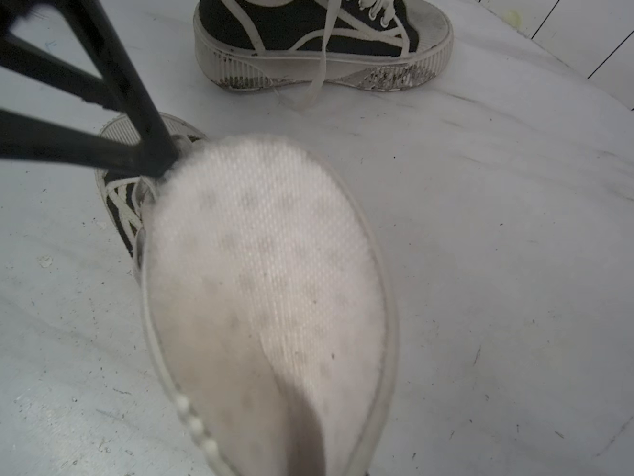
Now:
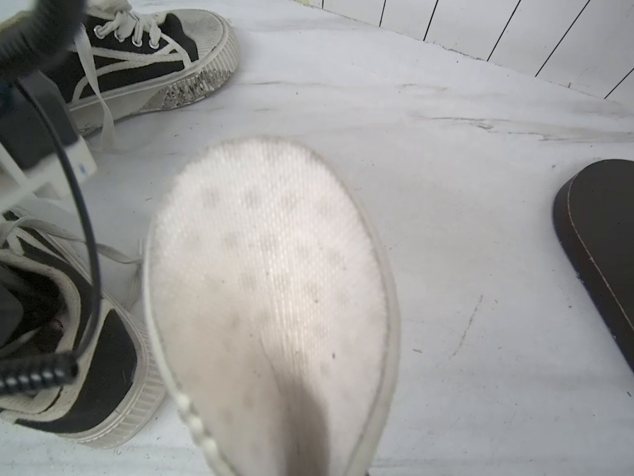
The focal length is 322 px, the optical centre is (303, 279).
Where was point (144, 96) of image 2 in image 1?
[350, 68]
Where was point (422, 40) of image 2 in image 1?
[632, 111]
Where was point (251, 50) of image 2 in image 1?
[456, 59]
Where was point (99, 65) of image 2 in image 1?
[335, 25]
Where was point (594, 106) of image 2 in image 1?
out of view
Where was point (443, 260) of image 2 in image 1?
[606, 351]
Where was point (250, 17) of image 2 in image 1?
[458, 24]
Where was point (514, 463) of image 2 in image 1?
out of view
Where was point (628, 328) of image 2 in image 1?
out of view
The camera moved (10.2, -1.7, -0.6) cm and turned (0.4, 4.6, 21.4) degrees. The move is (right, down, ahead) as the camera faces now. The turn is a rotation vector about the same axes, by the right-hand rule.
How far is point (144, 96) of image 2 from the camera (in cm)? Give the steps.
Match in image 1: (350, 68)
Lens distortion: small, but non-square pixels can throw off triangulation
Depth by eye ≈ 30.1 cm
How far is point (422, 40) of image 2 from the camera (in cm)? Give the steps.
Match in image 1: (632, 111)
Lens distortion: small, but non-square pixels can throw off triangulation
Depth by eye ≈ 38.7 cm
